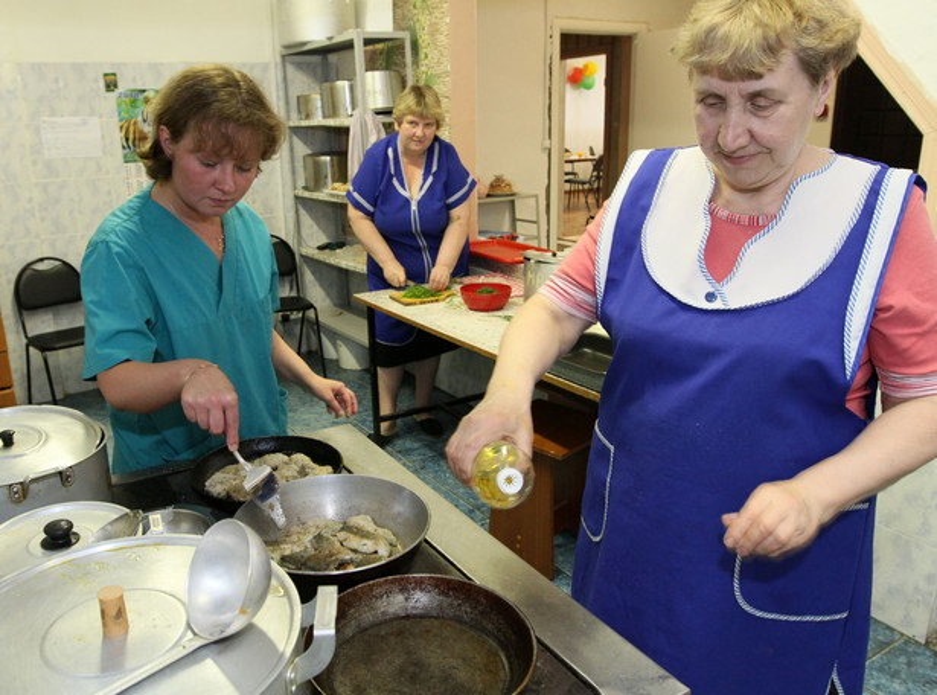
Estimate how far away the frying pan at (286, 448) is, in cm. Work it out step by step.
Opposite edges: (194, 495), (328, 443)
Actual size: about 27.1 cm
Size in pixels = sqrt((328 - 194)^2 + (495 - 443)^2) = 144 px
Focal length: about 740 px
Depth = focal length * actual size / size in pixels = 740 * 27.1 / 144 = 139.3 cm
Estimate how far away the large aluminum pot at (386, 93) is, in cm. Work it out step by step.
Opposite edges: (383, 69), (383, 112)
Actual size: about 24.9 cm
Size in pixels = 112 - 69 = 43 px
Depth = focal length * actual size / size in pixels = 740 * 24.9 / 43 = 428.5 cm
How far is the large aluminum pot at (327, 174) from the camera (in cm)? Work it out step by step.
Opposite edges: (303, 172), (347, 172)
Actual size: about 30.0 cm
Size in pixels = 347 - 303 = 44 px
Depth = focal length * actual size / size in pixels = 740 * 30.0 / 44 = 504.5 cm
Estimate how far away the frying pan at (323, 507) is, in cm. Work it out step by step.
Opposite edges: (234, 515), (429, 524)
Actual size: about 31.6 cm
Size in pixels = sqrt((429 - 234)^2 + (524 - 515)^2) = 195 px
Depth = focal length * actual size / size in pixels = 740 * 31.6 / 195 = 119.9 cm
